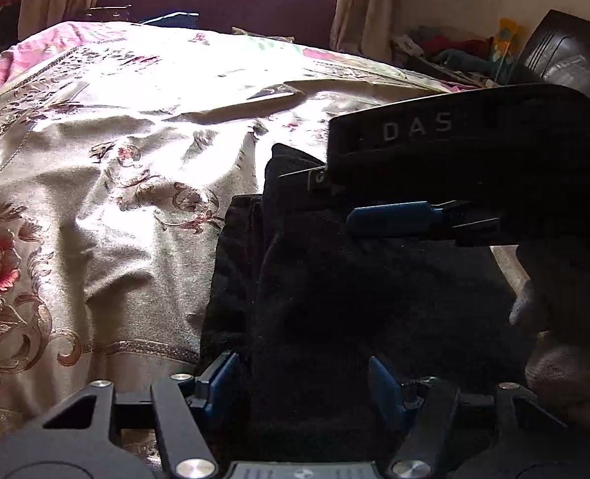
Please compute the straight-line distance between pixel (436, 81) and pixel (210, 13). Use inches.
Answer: 53.9 in
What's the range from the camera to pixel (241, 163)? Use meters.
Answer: 0.354 m
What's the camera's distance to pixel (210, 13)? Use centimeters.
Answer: 178.6 cm
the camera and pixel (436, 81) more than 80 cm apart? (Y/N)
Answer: Y
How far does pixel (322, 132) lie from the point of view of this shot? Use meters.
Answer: 0.471 m
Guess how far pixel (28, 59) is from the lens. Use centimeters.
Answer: 63.6 cm
